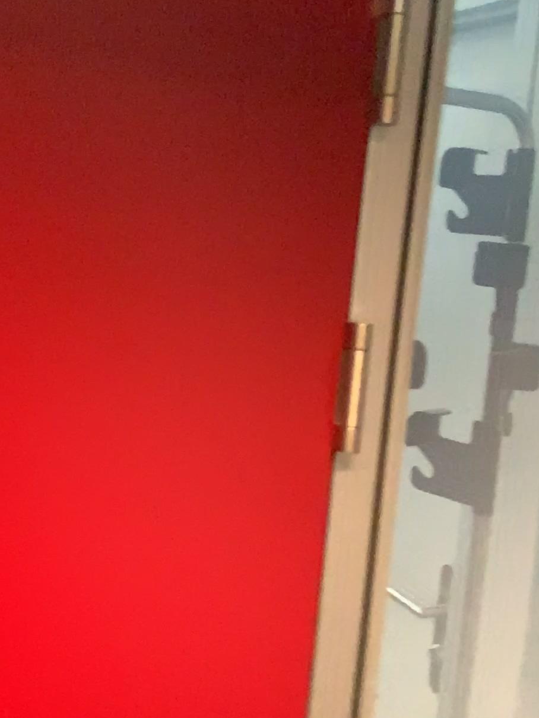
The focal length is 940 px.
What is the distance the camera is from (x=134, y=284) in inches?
30.5

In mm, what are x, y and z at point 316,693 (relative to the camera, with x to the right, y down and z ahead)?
(44, 319, 939)

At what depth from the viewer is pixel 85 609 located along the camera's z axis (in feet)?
2.64

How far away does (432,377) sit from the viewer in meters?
1.79

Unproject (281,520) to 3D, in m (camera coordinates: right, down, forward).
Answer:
(0.01, 0.15, 0.88)

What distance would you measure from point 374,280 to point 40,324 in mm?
315

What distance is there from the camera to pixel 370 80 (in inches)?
33.2

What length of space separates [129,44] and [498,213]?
99cm

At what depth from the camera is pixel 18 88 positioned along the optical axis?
2.29 ft

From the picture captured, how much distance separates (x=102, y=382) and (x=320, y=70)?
33cm

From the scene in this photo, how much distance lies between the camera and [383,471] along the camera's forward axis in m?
0.93

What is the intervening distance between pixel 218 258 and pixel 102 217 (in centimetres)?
11

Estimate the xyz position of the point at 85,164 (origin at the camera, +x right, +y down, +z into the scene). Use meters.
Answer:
(-0.15, -0.15, 0.74)

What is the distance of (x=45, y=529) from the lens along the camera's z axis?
2.55 ft

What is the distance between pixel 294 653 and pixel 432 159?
1.60 ft

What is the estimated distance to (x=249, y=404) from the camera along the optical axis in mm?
846

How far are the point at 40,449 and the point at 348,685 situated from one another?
0.41m

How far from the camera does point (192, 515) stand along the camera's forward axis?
0.84 metres
